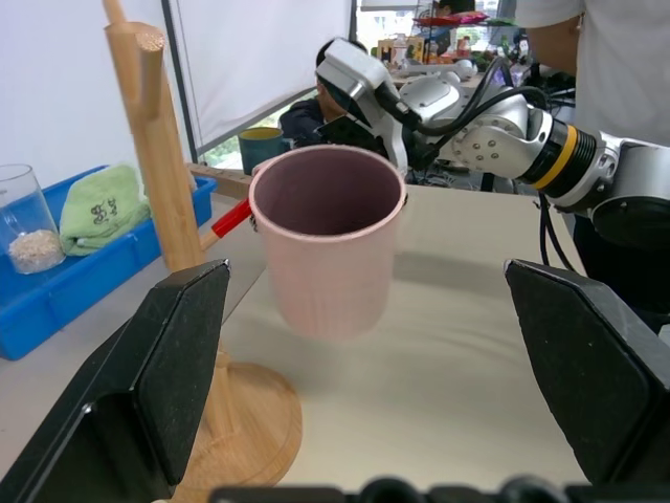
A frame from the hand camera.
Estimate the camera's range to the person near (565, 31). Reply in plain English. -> The person near (565, 31) has a depth from the camera of 676 millimeters.
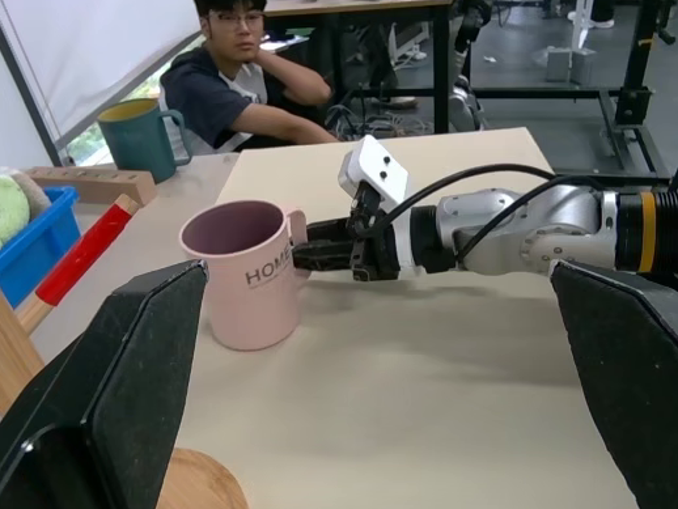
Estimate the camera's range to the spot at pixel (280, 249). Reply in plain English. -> The spot at pixel (280, 249) has a depth from the camera of 402 millimeters.
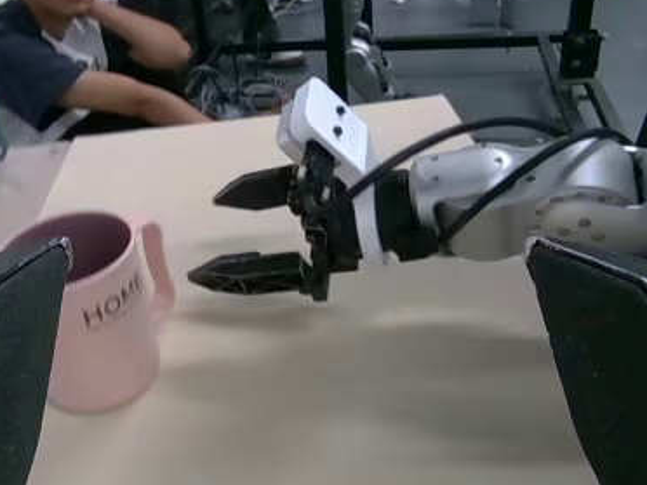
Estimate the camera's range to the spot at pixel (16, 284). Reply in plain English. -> The spot at pixel (16, 284) has a depth from the camera of 80 millimeters.
